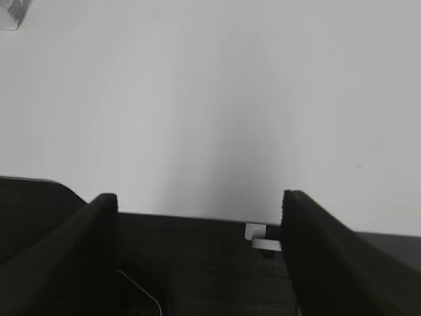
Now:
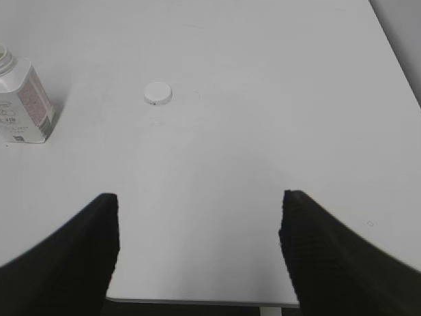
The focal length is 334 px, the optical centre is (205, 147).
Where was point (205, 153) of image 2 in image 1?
[205, 58]
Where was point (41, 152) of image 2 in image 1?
[14, 41]
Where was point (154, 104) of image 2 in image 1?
out of view
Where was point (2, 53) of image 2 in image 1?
out of view
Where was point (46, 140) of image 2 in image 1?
[18, 26]
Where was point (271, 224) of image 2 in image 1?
[269, 145]
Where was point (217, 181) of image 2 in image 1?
[215, 93]
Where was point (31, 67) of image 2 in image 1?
out of view
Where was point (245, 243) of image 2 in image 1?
[239, 163]
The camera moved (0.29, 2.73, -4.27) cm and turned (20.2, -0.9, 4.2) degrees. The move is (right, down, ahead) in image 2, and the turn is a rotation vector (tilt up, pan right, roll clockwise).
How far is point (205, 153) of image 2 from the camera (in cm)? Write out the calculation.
Same point in image 1: (205, 58)
Lens distortion: small
With the camera's turn undone = (205, 58) rotated by (-20.2, 0.9, -4.2) degrees = (208, 178)
Disparity in y = 178 - 153 = 25 px
Pixels from centre = 178 - 147 = 31 px
Depth = (focal length * move down - pixels from centre * move ahead) / disparity = (334 * 2.73 - 31 * (-4.27)) / 25 = (911.82 - (-132.37)) / 25 = 1044.19 / 25 = 41.8 cm
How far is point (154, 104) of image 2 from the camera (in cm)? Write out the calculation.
Same point in image 1: out of view, so can't triangulate
Estimated depth ≈ 46.3 cm
